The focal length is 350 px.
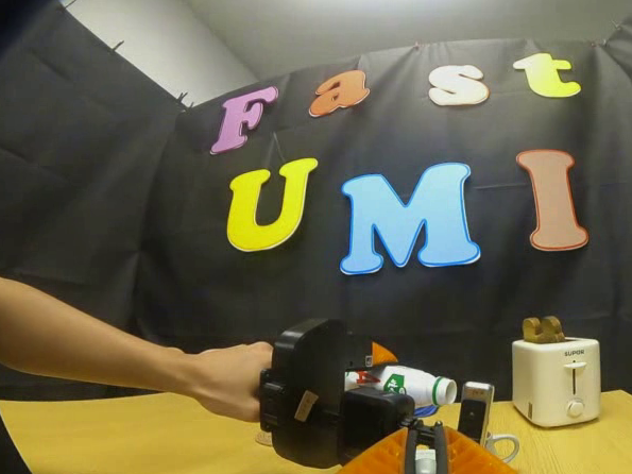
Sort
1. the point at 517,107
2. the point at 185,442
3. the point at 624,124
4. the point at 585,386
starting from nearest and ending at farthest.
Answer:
the point at 585,386, the point at 185,442, the point at 624,124, the point at 517,107

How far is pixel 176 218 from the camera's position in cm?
116.2

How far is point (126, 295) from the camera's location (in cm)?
99.7

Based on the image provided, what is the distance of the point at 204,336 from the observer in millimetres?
970

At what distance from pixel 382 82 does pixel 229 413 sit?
1242 mm

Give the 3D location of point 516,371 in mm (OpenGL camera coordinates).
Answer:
(372, -288, -507)

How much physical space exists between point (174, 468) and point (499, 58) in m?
1.516

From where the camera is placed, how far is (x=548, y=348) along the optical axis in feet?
1.313

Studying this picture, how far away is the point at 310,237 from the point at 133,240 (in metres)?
0.674

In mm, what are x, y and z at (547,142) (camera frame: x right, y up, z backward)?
(600, 324, -736)

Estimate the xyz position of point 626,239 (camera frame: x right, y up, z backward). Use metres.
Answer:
(0.712, 0.026, -0.546)

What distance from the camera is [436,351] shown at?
2.312 feet

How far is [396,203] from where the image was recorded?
0.859m

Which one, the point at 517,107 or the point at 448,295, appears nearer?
the point at 448,295

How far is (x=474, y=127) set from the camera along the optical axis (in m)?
0.862

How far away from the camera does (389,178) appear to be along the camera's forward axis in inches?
35.54

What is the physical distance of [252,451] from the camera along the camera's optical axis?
16.38 inches

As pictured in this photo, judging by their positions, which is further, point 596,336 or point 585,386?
point 596,336

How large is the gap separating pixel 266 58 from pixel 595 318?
259.6 cm

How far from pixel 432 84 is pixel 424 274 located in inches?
30.26

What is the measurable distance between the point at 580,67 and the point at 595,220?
70.4 cm

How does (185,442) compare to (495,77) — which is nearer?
(185,442)

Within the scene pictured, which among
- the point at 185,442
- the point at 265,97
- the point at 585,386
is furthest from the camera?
the point at 265,97
